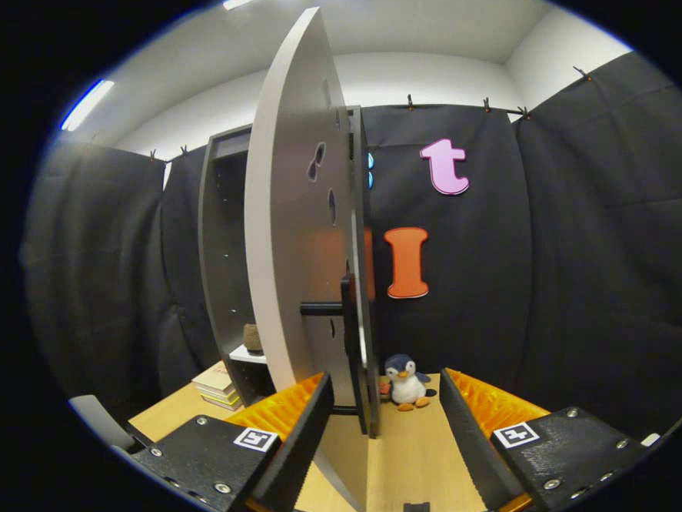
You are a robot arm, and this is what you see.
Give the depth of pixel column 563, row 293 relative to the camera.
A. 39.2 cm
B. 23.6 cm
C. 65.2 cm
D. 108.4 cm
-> C
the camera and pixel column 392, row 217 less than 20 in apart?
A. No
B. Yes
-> A
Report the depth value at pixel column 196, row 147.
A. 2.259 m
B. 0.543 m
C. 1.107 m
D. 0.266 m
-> C
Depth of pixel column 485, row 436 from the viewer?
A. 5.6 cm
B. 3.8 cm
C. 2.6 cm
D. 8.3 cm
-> A
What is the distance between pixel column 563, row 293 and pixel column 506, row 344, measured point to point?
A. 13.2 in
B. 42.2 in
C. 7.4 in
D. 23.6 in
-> A
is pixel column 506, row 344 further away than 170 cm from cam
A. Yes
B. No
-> B
